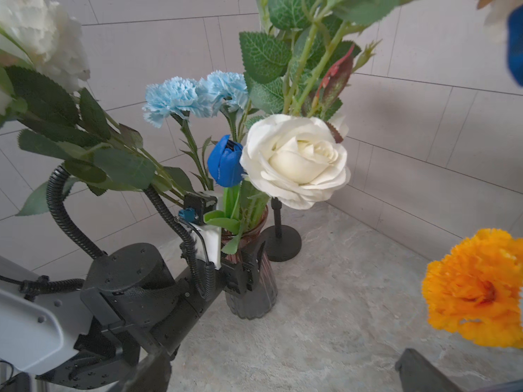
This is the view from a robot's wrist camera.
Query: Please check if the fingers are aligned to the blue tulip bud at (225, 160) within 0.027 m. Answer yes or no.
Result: no
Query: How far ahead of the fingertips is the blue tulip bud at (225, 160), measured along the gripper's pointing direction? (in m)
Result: about 0.140 m
